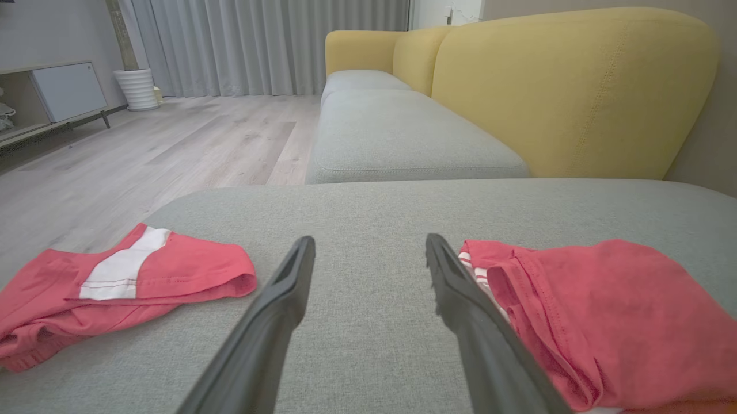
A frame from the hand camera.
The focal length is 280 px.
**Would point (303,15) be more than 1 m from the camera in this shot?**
Yes

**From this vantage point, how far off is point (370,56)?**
2.58 m

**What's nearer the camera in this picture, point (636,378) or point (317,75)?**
Point (636,378)

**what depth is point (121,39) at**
2.49 m

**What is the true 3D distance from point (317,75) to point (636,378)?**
3.89 m

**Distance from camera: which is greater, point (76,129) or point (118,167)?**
Point (76,129)

